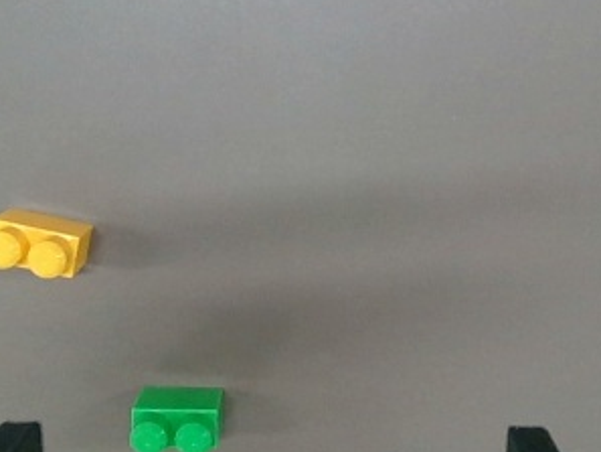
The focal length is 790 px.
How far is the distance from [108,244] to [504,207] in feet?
0.99

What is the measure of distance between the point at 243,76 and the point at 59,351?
254mm

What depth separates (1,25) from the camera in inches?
22.06

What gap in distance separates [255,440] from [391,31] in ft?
1.10

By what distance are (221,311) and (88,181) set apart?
14.0 centimetres

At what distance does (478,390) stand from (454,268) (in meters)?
0.10

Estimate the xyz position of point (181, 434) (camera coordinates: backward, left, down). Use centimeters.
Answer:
(-58.0, 8.5, 14.8)

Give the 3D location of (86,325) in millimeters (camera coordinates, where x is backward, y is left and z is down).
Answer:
(-614, 163, 74)

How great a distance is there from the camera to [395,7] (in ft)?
1.83

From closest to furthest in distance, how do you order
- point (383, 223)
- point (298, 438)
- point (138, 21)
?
point (138, 21) < point (383, 223) < point (298, 438)

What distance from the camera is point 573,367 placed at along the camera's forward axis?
0.62m

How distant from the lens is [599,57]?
568 millimetres

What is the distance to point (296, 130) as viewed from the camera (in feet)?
1.90

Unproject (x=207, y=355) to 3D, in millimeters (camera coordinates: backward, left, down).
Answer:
(-620, 71, 99)

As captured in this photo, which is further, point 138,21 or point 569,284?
point 569,284

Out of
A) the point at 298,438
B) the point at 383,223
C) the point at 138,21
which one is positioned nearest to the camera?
the point at 138,21

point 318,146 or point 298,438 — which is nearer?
point 318,146

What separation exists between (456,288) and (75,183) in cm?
29.8

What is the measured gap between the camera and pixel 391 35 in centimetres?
56.4

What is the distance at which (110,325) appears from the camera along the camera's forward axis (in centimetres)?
61.4

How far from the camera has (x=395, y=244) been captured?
0.60m

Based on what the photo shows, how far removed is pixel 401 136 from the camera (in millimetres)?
581

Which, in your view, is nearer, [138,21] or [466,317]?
[138,21]
